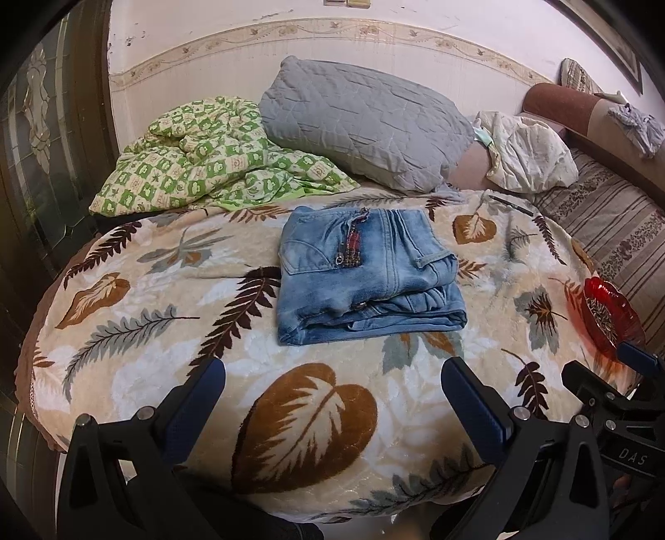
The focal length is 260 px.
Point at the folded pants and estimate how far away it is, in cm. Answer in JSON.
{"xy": [368, 276], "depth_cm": 25.9}
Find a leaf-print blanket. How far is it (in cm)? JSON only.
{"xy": [137, 299], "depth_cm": 29.1}
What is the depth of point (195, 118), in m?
0.517
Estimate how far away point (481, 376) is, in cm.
22.7
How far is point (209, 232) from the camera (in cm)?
43.1
